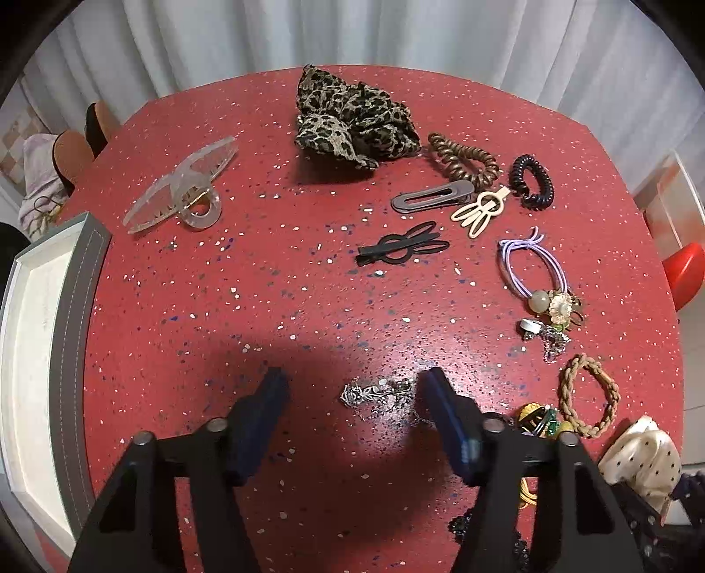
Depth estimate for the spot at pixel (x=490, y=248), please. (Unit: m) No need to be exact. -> 0.15
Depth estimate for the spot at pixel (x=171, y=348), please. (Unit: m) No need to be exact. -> 0.13
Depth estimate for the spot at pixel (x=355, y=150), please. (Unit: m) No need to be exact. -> 0.16
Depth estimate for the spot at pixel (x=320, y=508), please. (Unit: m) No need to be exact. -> 0.10
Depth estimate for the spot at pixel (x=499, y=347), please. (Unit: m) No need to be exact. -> 0.13
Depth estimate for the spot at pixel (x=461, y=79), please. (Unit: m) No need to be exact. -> 0.26
